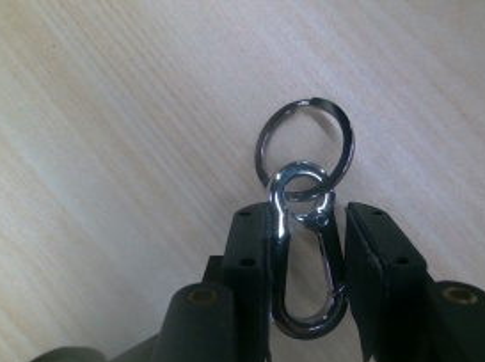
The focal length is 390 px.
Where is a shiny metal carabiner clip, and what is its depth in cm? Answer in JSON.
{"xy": [306, 329], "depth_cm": 9.6}
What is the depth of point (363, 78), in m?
0.113
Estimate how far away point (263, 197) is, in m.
0.104
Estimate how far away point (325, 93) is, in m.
0.114
